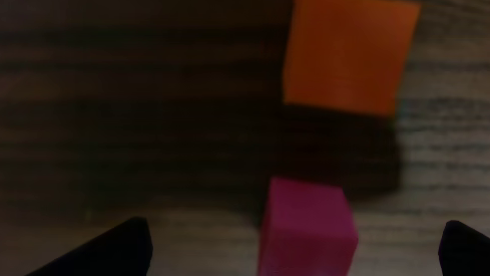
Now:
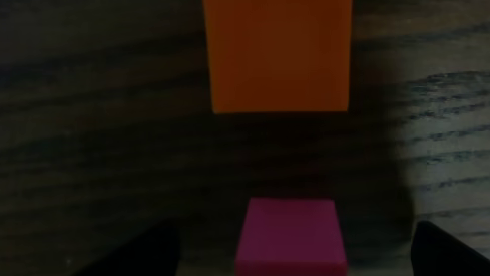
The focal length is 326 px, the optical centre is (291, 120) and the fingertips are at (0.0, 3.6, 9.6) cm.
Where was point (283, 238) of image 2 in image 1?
[306, 214]
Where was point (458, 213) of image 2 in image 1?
[441, 211]
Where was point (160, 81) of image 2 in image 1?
[214, 65]
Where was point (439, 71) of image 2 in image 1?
[447, 95]
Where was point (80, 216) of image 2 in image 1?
[110, 173]
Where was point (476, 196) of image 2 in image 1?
[457, 200]
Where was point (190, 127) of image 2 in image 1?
[232, 109]
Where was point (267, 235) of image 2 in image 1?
[292, 210]
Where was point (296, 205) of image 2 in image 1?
[311, 188]
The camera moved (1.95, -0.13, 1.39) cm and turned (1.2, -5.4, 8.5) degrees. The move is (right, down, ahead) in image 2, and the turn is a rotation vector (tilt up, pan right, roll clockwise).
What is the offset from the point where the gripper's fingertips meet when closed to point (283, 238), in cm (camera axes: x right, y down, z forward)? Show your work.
Same point in image 1: (306, 214)
Lens distortion: small
Without the rotation = (306, 214) rotated by (-1.2, 5.4, -8.5) degrees = (352, 217)
Shift in x = 352 − 283 = 69 px
Pixels from centre = 352 − 291 = 61 px
Depth = (focal length × move right − pixels from centre × move ahead) / shift = (326 × 1.95 − 61 × 1.39) / 69 = (635.7 − 84.79) / 69 = 550.91 / 69 = 8.0 cm
Right of the camera = (x − centre x) × depth / focal length = (283 − 291) × 8.0 / 326 = -0.2 cm
Down from the camera = (y − centre y) × depth / focal length = (238 − 120) × 8.0 / 326 = 2.9 cm
From the fingertips = (right, down, depth) − fingertips = (-0.2, 2.9, 8.0) − (0.0, 3.6, 9.6) = (-0.2, -0.7, -1.6) cm
If I closed now, would that point be between the fingertips? maybe
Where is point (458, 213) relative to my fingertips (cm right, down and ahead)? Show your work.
Same point in image 1: (441, 211)
Lens distortion: small
Without the rotation = (441, 211) rotated by (-1.2, 5.4, -8.5) degrees = (494, 196)
Shift in x = 494 − 458 = 36 px
Pixels from centre = 494 − 291 = 203 px
Depth = (focal length × move right − pixels from centre × move ahead) / shift = (326 × 1.95 − 203 × 1.39) / 36 = (635.7 − 282.17) / 36 = 353.53 / 36 = 9.8 cm
Right of the camera = (x − centre x) × depth / focal length = (458 − 291) × 9.8 / 326 = 5.0 cm
Down from the camera = (y − centre y) × depth / focal length = (213 − 120) × 9.8 / 326 = 2.8 cm
From the fingertips = (right, down, depth) − fingertips = (5.0, 2.8, 9.8) − (0.0, 3.6, 9.6) = (5.0, -0.8, 0.2) cm
If I closed now, would that point be between the fingertips? no
